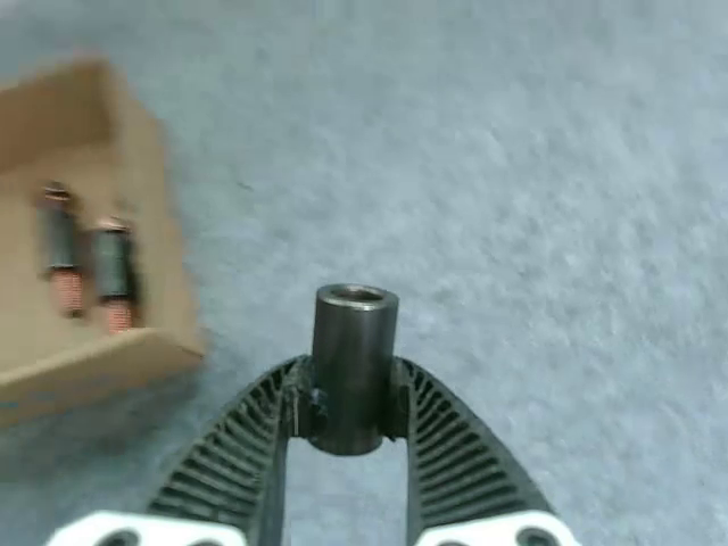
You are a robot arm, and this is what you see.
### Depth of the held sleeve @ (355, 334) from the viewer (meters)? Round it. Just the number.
0.11

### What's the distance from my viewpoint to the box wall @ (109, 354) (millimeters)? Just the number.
201

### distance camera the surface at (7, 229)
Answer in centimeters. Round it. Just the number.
28

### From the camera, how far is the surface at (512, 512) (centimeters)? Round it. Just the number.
8

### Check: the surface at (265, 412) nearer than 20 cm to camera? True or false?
True.

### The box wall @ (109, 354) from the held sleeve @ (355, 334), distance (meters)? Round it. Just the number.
0.13

